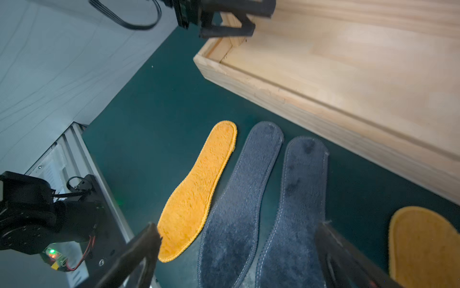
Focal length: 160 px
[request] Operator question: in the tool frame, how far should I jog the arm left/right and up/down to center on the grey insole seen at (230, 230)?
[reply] left by 0.3 inches; down by 5.3 inches
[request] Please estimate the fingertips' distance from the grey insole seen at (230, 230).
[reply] 6.6 inches
